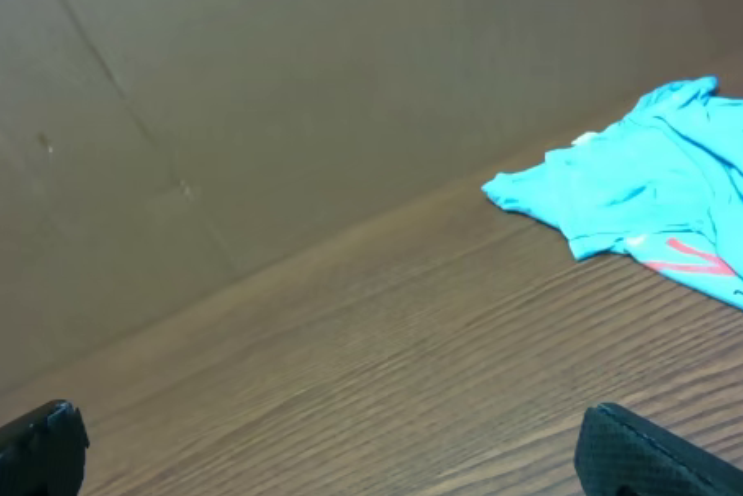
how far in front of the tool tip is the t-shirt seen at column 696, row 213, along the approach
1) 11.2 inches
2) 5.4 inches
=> 1) 11.2 inches
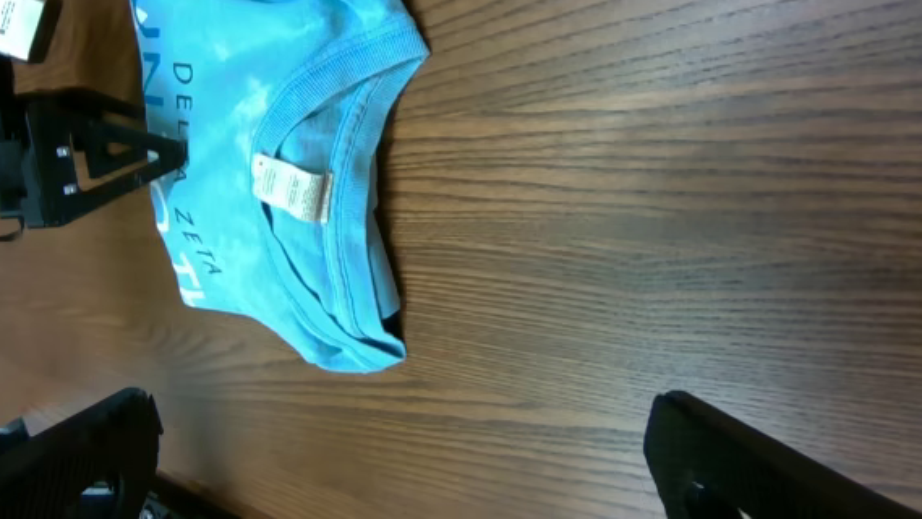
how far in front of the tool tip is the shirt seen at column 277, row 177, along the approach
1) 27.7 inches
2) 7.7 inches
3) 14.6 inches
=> 2) 7.7 inches
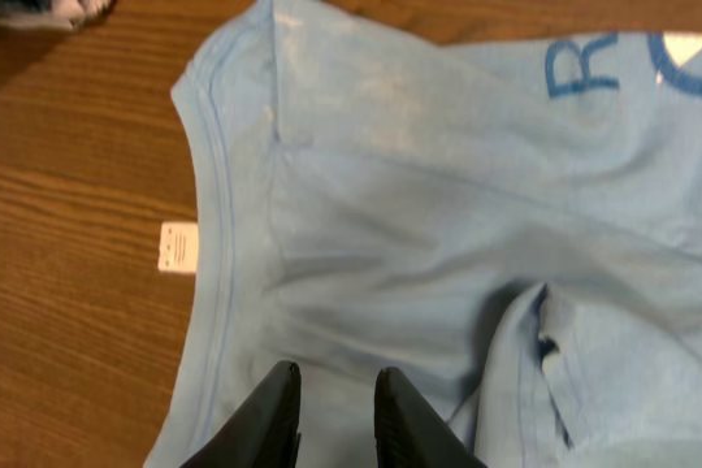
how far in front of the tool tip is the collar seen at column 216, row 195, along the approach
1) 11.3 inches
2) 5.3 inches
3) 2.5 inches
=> 2) 5.3 inches
